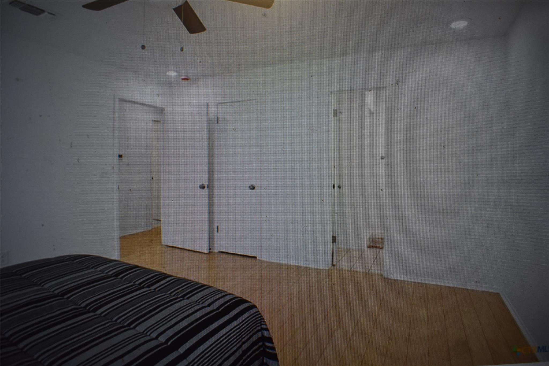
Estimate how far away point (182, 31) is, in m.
2.236
